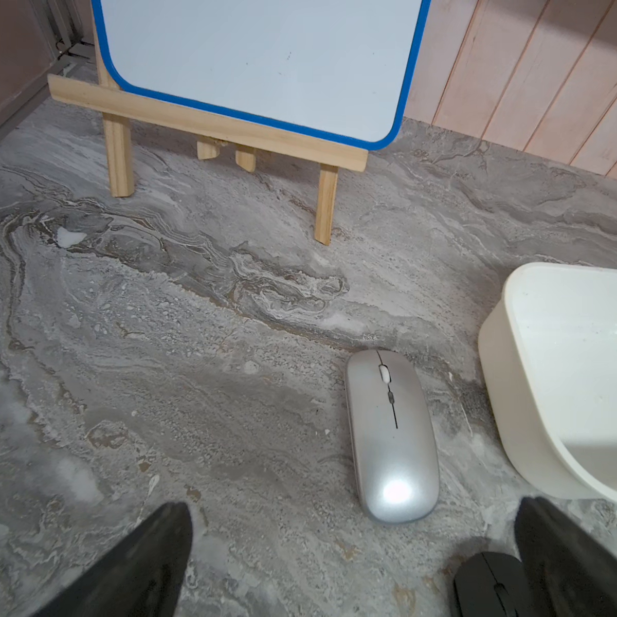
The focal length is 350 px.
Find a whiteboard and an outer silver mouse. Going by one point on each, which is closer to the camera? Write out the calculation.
Whiteboard: at (306, 67), depth ≈ 23.8 cm
Outer silver mouse: at (395, 451), depth ≈ 21.6 cm
Comparison: 21.6 < 23.8
Closer: outer silver mouse
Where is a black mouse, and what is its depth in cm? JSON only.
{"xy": [491, 579], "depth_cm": 19.8}
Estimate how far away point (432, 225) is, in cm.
36.7
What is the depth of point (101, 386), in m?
0.22
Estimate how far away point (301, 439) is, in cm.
23.2
